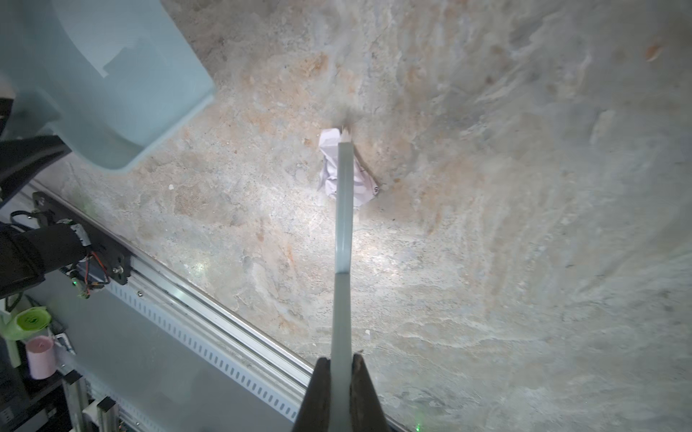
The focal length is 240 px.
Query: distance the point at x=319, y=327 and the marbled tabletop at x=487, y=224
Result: 22.1 cm
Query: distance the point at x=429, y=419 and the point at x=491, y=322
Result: 15.9 cm
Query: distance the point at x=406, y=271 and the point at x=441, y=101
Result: 14.8 cm
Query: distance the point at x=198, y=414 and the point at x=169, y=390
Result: 7.7 cm
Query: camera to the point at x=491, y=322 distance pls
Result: 24.1 cm
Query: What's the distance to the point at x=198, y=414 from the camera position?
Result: 49.4 cm
